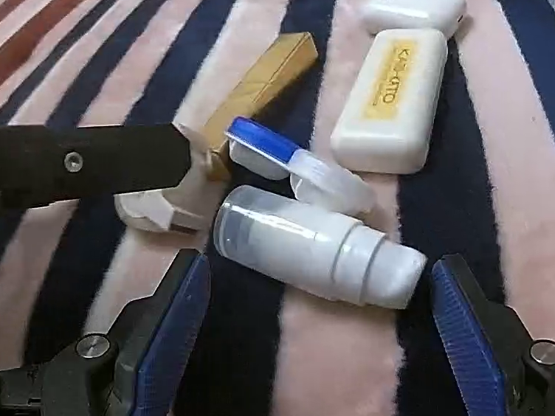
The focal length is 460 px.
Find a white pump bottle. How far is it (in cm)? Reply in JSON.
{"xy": [315, 244], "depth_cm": 12.6}
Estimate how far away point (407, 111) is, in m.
0.163
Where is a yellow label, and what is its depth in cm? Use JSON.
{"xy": [389, 100], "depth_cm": 17.0}
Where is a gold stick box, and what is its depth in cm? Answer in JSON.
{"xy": [267, 80], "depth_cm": 19.8}
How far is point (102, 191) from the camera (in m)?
0.110
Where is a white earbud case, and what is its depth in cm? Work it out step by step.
Position in the image: (410, 7)
Edge pixels: (362, 6), (465, 11)
Apparent size = √((465 - 362)² + (11 - 6)²) = 103 px
Actual size ≈ 5.4 cm
Depth = focal length · actual size / apparent size = 460 · 5.4 / 103 = 24.1 cm
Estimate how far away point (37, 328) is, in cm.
14.1
